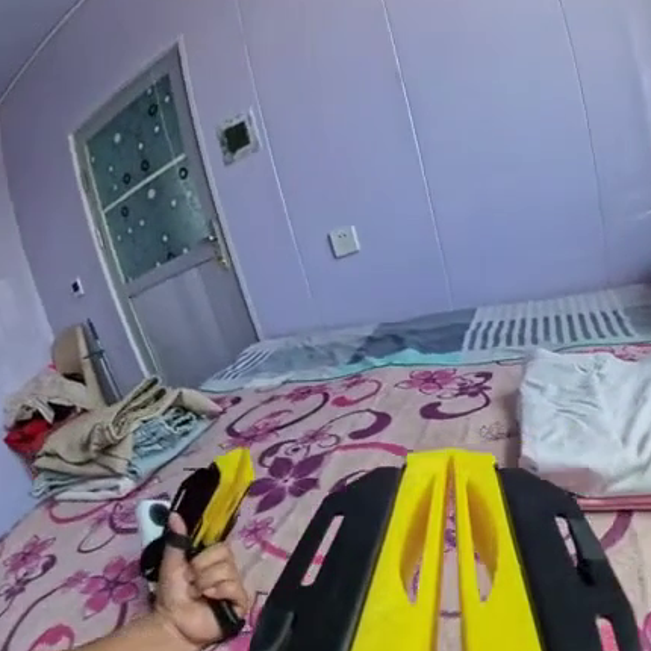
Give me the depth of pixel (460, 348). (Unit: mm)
Approximately 1168 mm.
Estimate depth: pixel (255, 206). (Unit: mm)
Approximately 1973 mm.
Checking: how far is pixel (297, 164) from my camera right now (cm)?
Approximately 184 cm.
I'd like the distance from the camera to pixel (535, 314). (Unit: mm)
Approximately 1321 mm.
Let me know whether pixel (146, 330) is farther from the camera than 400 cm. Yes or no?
No.
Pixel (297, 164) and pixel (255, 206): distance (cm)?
Approximately 27 cm.
